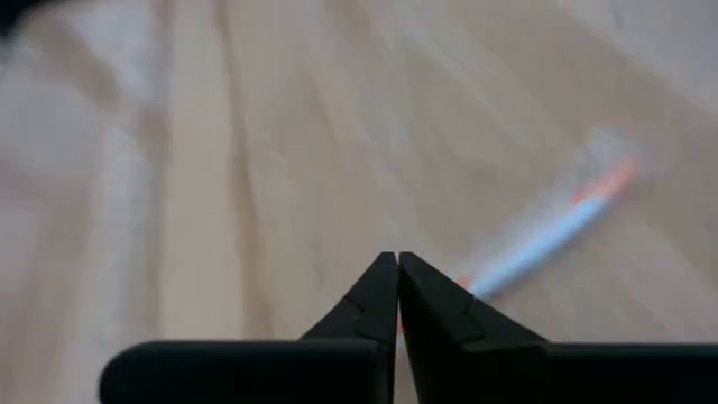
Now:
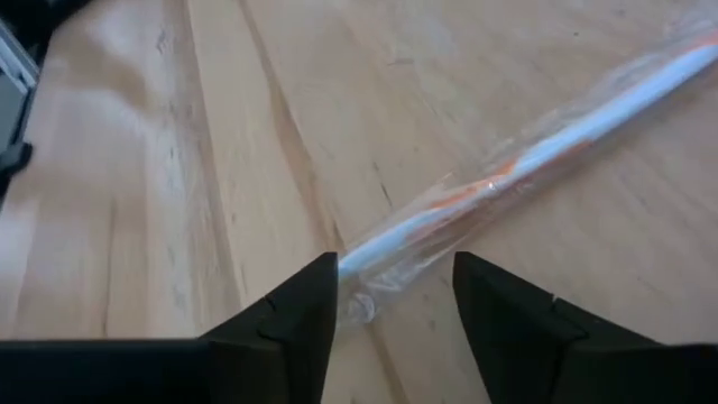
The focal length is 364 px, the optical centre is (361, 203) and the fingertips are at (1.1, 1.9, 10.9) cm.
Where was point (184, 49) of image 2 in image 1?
[160, 73]
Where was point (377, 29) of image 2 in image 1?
[344, 108]
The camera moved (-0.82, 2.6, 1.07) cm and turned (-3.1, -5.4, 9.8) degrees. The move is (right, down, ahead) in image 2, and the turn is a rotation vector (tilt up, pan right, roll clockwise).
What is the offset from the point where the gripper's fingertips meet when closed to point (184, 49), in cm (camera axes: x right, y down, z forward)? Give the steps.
Same point in image 1: (160, 73)
Lens distortion: small
Corrected for the turn = (160, 73) rotated by (3.1, 5.4, -9.8) degrees = (180, 90)
Shift in y = 90 - 49 = 41 px
Pixels from centre = 90 - 203 = -113 px
Depth = (focal length * move down - pixels from centre * move ahead) / shift = (364 * 2.6 - (-113) * 1.07) / 41 = (946.4 - (-120.91)) / 41 = 1067.31 / 41 = 26.0 cm
Right of the camera ~ -12.8 cm
Down from the camera ~ -11.2 cm
From the fingertips = (right, down, depth) - fingertips = (-12.8, -11.2, 26.0) - (1.1, 1.9, 10.9) = (-13.9, -13.1, 15.1) cm
Between the fingers? no
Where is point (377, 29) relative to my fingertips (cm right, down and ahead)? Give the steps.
Same point in image 1: (344, 108)
Lens distortion: small
Corrected for the turn = (344, 108) rotated by (3.1, 5.4, -9.8) degrees = (360, 88)
Shift in y = 88 - 29 = 59 px
Pixels from centre = 88 - 203 = -115 px
Depth = (focal length * move down - pixels from centre * move ahead) / shift = (364 * 2.6 - (-115) * 1.07) / 59 = (946.4 - (-123.05)) / 59 = 1069.45 / 59 = 18.1 cm
Right of the camera = (x - centre x) * depth / focal length = (377 - 361) * 18.1 / 364 = 0.8 cm
Down from the camera = (y - centre y) * depth / focal length = (29 - 203) * 18.1 / 364 = -8.7 cm
From the fingertips = (right, down, depth) - fingertips = (0.8, -8.7, 18.1) - (1.1, 1.9, 10.9) = (-0.3, -10.6, 7.2) cm
Between the fingers? no
